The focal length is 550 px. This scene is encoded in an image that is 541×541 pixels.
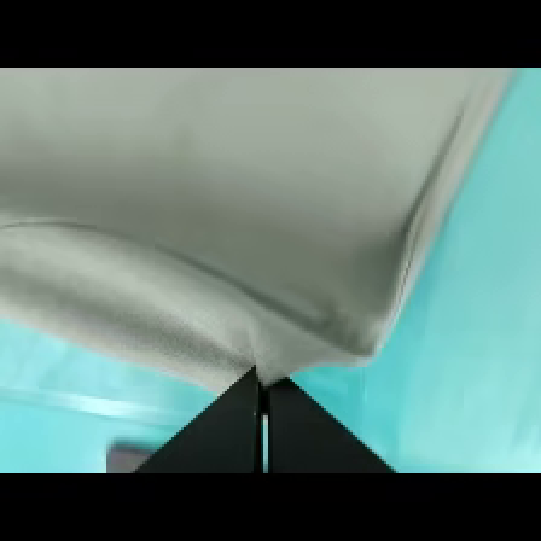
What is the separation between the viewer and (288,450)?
120mm

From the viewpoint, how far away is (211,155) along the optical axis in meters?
0.246

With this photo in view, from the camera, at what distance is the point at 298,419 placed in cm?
12.9

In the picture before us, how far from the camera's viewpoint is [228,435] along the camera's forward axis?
119 mm

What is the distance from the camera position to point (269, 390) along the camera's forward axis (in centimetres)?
15.0

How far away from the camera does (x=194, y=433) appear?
4.75 inches
